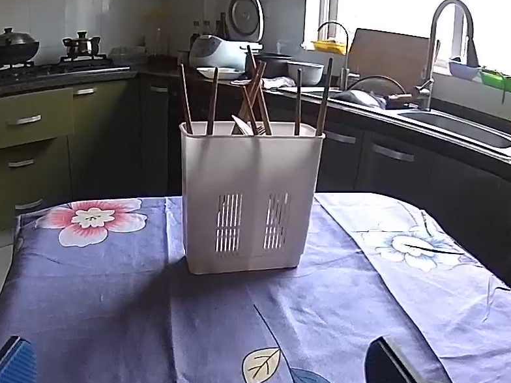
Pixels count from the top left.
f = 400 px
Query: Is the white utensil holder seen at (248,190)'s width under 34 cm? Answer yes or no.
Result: Yes.
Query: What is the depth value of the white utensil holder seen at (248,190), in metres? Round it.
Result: About 0.40 m.
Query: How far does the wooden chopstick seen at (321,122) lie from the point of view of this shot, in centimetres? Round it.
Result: About 39 cm.
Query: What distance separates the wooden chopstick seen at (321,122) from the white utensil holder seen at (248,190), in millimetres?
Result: About 103 mm.
